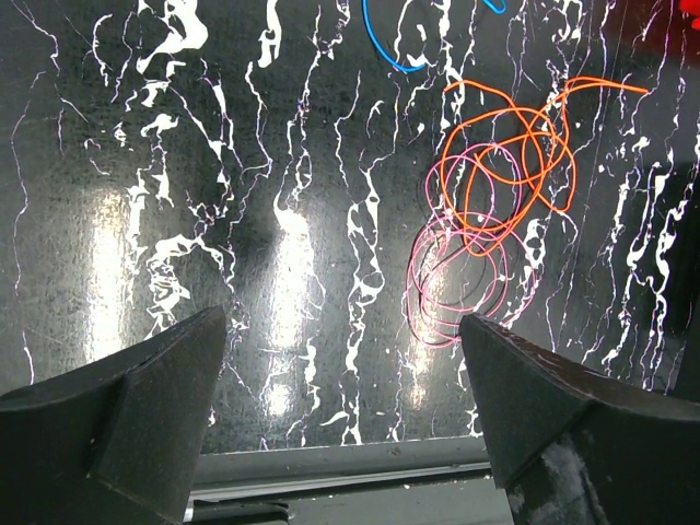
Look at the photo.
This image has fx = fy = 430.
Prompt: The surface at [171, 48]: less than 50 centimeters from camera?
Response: yes

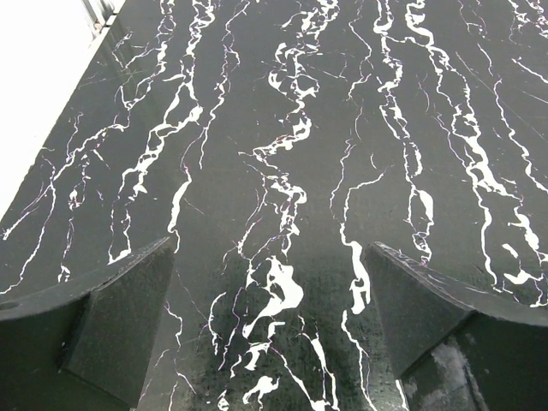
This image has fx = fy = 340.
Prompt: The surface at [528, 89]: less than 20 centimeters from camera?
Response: no

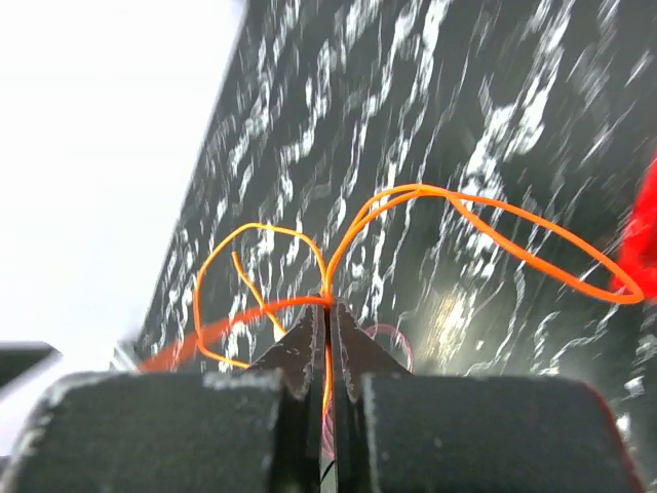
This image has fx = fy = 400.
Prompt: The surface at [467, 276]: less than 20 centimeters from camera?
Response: no

